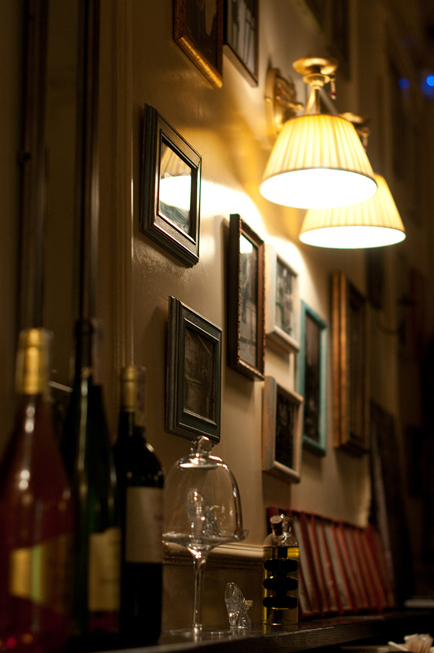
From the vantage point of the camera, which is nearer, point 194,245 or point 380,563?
point 194,245

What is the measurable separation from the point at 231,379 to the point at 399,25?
16.7 feet

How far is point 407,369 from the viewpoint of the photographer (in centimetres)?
660

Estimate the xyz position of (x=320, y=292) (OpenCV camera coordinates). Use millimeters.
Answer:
(462, -152, 3970)

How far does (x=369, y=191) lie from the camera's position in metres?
2.77

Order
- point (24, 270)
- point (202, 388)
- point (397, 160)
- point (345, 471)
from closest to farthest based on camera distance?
point (24, 270)
point (202, 388)
point (345, 471)
point (397, 160)

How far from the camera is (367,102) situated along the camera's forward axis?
18.3 ft

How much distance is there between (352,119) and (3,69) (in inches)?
94.7

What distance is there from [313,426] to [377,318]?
6.62ft

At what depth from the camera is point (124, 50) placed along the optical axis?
76.4 inches

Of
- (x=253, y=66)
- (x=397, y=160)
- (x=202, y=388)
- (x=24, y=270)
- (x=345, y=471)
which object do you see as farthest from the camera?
(x=397, y=160)

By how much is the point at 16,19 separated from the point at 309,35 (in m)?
2.70

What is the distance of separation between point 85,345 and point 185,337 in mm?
856

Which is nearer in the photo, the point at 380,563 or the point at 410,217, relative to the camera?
the point at 380,563

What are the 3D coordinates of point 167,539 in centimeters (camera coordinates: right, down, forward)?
(-10, 43, 177)

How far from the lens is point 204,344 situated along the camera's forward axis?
231 cm

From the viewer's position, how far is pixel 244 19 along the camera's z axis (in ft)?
9.71

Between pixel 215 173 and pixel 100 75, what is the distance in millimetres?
790

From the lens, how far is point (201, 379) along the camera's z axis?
2.28 meters

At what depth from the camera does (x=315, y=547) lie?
129 inches

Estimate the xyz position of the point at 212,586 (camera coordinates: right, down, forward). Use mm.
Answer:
(-12, 683, 2325)

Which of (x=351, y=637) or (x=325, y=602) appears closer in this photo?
(x=351, y=637)

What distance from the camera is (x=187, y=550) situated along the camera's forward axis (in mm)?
2067
